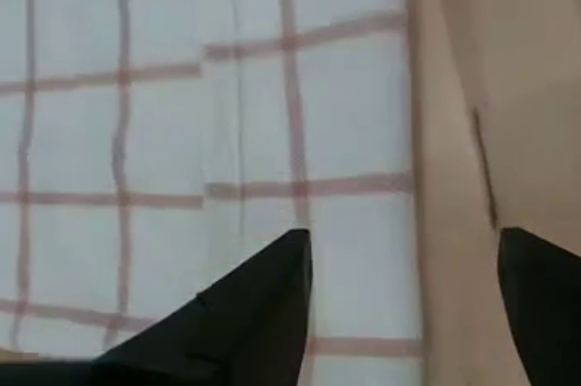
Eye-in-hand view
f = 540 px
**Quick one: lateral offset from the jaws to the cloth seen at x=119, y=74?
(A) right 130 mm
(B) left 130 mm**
B

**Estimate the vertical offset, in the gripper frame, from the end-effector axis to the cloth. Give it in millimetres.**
Up 7 mm

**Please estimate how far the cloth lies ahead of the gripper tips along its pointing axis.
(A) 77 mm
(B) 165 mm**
B

